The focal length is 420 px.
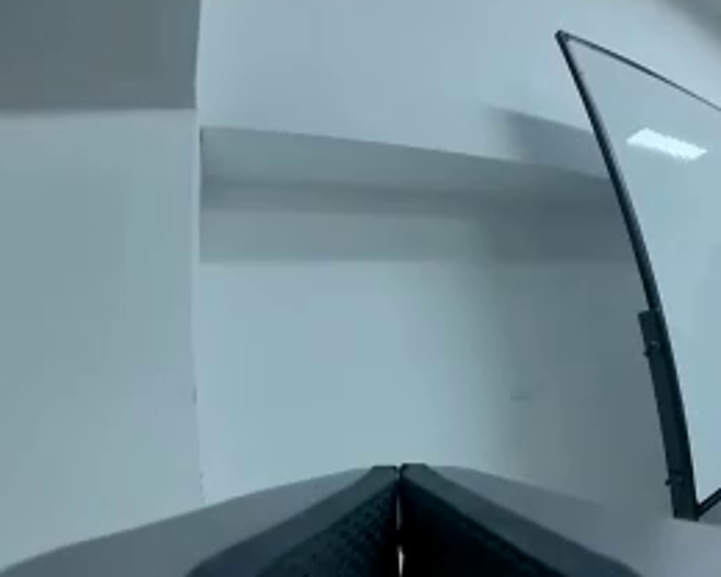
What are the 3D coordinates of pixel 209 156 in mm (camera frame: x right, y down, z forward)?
(-242, -207, 632)

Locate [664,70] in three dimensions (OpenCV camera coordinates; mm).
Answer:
(1138, -824, 1224)

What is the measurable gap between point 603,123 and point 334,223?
535 mm

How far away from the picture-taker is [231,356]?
64.1 centimetres

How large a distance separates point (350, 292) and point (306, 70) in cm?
38.8

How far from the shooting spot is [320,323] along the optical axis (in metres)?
0.70

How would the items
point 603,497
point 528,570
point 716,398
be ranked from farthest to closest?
1. point 603,497
2. point 716,398
3. point 528,570

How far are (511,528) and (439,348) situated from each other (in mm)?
699

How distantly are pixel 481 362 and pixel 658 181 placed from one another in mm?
499

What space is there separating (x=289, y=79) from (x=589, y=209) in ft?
2.68

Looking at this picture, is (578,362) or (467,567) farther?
(578,362)

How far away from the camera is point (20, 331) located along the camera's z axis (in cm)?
39.8

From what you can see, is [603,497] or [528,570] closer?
[528,570]

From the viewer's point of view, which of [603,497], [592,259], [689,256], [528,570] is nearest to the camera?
[528,570]

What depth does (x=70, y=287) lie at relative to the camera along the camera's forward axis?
0.43 m

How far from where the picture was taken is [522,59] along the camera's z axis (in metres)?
0.88

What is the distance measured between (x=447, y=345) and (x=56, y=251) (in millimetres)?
629

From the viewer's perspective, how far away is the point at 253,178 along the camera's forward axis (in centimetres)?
71.0

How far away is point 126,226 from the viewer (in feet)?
1.51

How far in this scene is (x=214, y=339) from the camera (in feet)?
2.10

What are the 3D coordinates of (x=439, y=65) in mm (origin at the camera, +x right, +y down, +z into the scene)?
(154, -450, 763)

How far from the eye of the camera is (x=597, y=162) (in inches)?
33.74

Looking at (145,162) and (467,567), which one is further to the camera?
(145,162)
